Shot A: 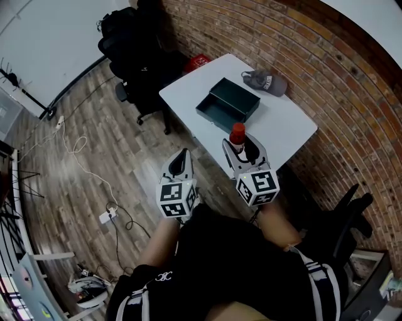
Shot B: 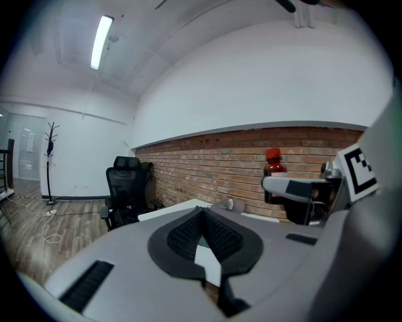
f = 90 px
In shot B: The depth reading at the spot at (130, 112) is 91.3 inches.
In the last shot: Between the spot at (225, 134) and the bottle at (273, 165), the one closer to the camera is the bottle at (273, 165).
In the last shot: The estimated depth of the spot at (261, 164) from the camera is 25.9 inches.
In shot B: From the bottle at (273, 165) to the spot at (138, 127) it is 107.8 inches.
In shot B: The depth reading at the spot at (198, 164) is 39.9 inches.
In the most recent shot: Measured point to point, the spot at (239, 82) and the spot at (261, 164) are 28.9 inches apart.
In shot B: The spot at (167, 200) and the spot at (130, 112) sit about 111.4 inches from each other.
